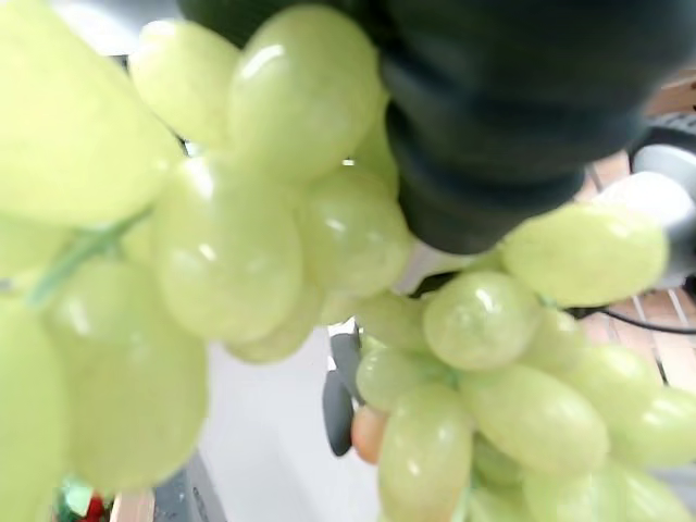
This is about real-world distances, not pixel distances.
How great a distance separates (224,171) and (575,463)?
0.311 feet

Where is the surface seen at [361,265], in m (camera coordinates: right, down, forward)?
(0.001, -0.003, 0.069)

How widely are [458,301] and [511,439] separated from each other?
3.6cm

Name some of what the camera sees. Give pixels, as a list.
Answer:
- grapes (272,249)

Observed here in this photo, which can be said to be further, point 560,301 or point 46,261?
point 560,301

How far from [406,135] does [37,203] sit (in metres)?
0.063

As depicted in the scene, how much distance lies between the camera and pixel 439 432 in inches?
3.40

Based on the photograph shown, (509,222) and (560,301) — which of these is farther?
(560,301)

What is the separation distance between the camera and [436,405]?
0.298ft

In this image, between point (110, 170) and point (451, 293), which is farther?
point (451, 293)

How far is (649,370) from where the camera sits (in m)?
0.098

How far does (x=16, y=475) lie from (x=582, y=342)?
0.131m

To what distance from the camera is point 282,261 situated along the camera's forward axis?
62mm

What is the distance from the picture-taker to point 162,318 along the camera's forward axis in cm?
6.3

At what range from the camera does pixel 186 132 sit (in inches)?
3.06

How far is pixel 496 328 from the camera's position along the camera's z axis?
7.4 cm

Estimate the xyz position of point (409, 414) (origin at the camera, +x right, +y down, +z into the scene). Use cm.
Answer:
(1.4, 3.6, 9.1)

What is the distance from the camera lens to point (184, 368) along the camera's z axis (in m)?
0.065
